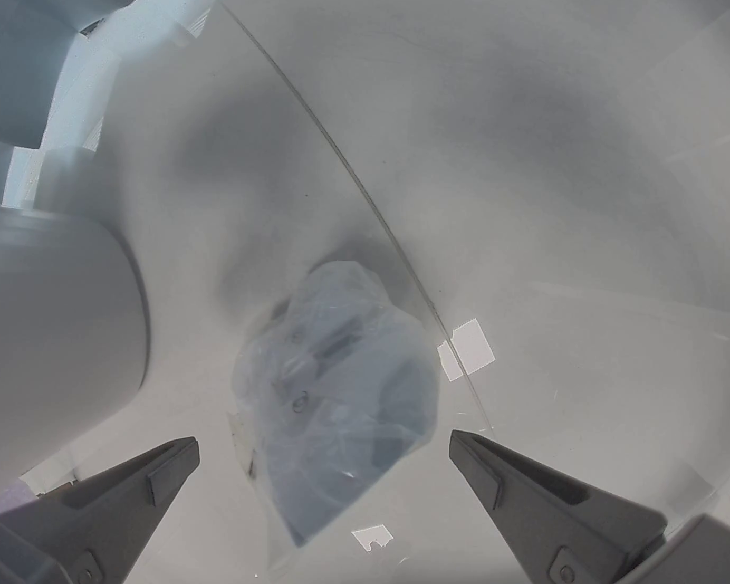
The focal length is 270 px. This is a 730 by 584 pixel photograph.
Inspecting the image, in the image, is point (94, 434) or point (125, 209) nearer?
point (125, 209)

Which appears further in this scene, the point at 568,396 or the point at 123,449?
the point at 123,449

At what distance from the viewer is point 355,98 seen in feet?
0.464

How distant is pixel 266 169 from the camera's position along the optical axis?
151 mm

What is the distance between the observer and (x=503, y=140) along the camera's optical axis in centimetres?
13.6

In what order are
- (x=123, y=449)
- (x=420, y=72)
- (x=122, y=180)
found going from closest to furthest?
(x=420, y=72) < (x=122, y=180) < (x=123, y=449)

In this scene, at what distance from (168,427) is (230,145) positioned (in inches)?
8.98

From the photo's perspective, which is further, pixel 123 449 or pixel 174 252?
pixel 123 449

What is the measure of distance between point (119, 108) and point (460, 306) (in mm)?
316

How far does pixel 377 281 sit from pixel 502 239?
7.3cm

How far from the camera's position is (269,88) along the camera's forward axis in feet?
0.476

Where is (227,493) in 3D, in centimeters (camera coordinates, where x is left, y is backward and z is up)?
(11.5, -18.0, -17.4)

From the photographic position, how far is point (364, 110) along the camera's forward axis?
0.142m

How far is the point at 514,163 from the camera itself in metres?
0.137

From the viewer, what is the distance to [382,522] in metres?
0.166

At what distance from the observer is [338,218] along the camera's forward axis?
0.150 m

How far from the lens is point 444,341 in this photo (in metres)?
0.150

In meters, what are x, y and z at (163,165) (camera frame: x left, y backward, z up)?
(0.143, -0.157, 0.096)

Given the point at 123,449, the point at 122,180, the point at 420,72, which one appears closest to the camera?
the point at 420,72

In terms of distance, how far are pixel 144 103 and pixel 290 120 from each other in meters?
0.143

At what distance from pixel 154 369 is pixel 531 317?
0.268m

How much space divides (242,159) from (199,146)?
3.9 cm

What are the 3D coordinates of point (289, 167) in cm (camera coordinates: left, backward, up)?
(4.3, -14.9, 7.4)
